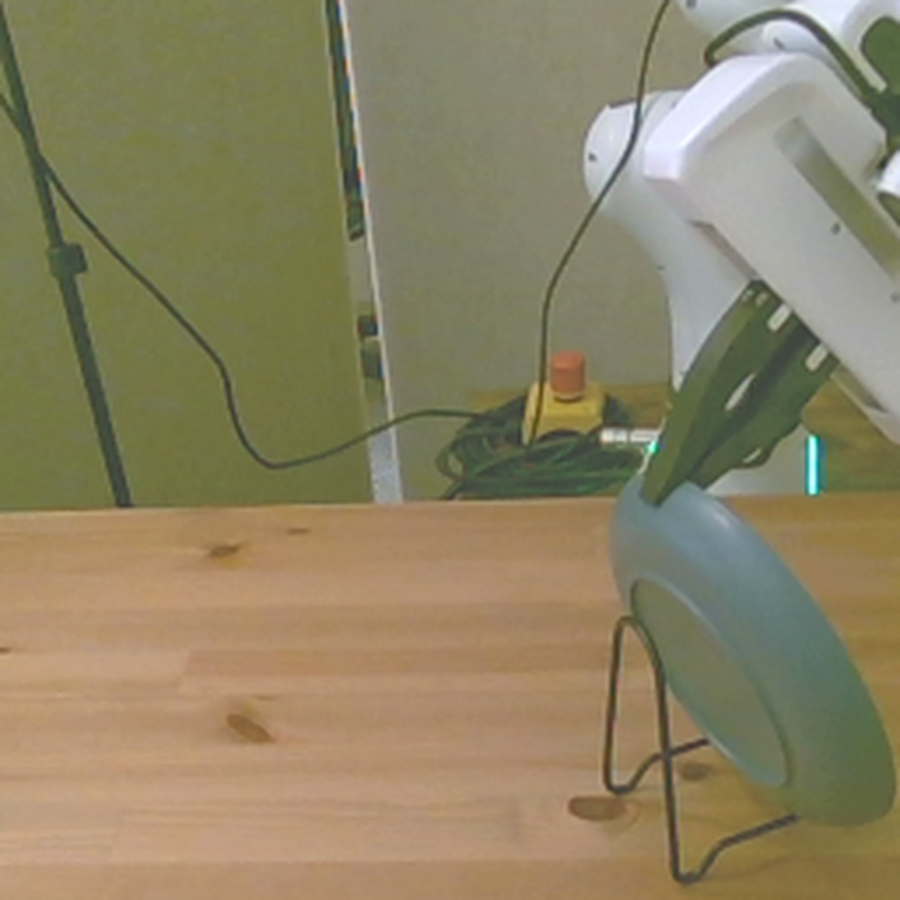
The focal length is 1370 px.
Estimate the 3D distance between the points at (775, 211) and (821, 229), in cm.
2.4
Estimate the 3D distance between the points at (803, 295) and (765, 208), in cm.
4.2
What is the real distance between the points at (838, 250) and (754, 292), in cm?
3.8
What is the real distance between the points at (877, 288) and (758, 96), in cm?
10.2
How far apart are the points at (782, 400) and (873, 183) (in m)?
0.096
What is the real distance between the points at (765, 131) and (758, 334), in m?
0.082
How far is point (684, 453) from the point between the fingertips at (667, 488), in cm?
2.1
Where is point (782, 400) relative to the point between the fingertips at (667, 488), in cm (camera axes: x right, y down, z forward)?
5.0, -3.8, -0.5
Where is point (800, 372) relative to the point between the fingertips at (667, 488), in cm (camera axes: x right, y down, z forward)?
5.7, -5.0, -0.6
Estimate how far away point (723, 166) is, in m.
0.540
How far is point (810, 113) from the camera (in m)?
0.551
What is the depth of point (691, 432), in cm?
58.5
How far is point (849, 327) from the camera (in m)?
0.586
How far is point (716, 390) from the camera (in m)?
0.582
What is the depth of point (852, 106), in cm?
54.4
